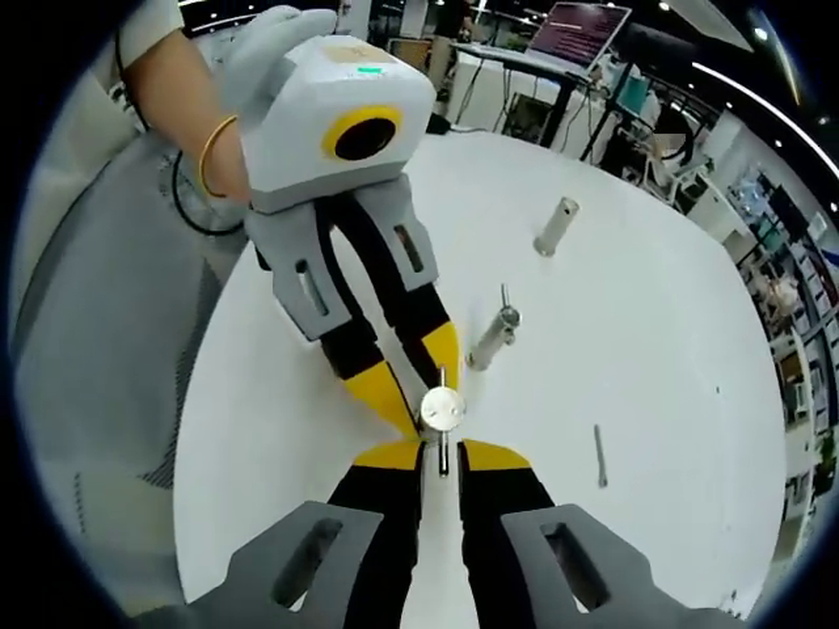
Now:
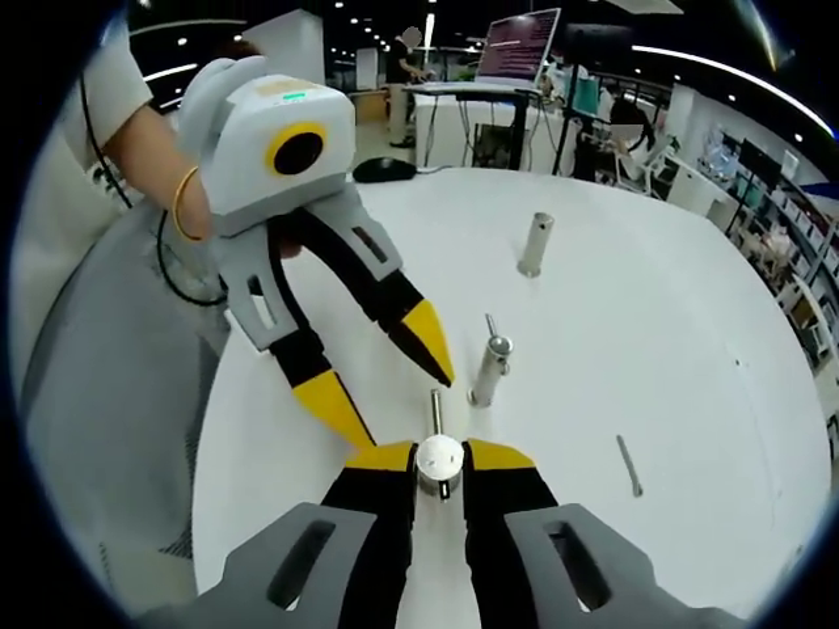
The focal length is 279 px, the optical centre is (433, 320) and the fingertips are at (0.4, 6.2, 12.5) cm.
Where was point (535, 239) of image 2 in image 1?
[557, 221]
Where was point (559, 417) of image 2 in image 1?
[546, 395]
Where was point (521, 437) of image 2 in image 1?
[509, 406]
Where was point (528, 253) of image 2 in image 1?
[548, 233]
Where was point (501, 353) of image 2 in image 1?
[510, 323]
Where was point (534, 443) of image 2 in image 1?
[519, 419]
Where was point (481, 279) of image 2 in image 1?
[498, 248]
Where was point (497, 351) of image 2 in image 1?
[507, 321]
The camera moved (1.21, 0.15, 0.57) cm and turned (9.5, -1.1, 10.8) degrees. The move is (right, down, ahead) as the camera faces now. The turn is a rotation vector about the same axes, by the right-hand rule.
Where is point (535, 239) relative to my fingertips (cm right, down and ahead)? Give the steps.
In image 1: (557, 221)
Lens distortion: too large to triangulate
Estimated depth ≈ 23.7 cm
Right of the camera ≈ 9.4 cm
Down from the camera ≈ -7.5 cm
Offset = (right, down, depth) - fingertips = (9.4, -7.5, 23.7) - (0.4, 6.2, 12.5) = (9.0, -13.7, 11.2) cm
Would closing now pinch that exact spot? no
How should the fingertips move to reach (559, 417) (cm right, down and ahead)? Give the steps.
In image 1: (546, 395)
Lens distortion: too large to triangulate
Estimated depth ≈ 17.3 cm
Right of the camera ≈ 8.8 cm
Down from the camera ≈ 6.8 cm
Offset = (right, down, depth) - fingertips = (8.8, 6.8, 17.3) - (0.4, 6.2, 12.5) = (8.4, 0.6, 4.8) cm
Would closing now pinch that exact spot? no
